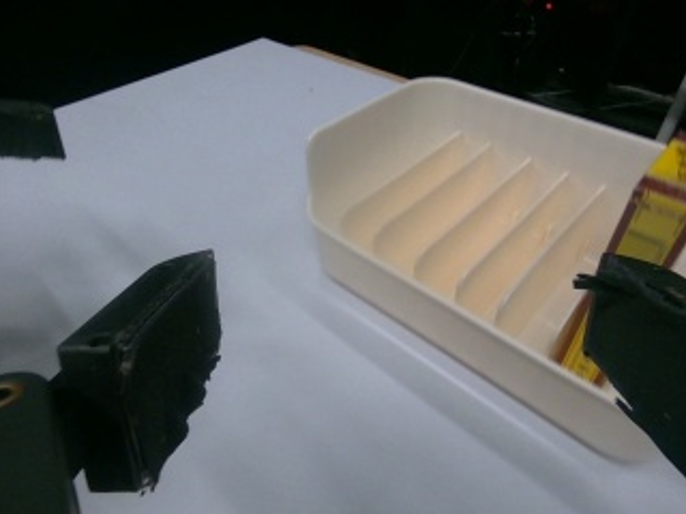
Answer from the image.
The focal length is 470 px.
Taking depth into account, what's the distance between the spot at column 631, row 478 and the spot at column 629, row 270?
0.185 meters.
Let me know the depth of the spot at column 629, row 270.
0.082 meters.
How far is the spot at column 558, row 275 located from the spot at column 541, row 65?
1.996 meters.
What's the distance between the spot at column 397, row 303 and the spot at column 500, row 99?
0.152 meters.
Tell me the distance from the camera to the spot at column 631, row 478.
0.212 meters.
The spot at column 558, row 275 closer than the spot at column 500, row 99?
Yes.
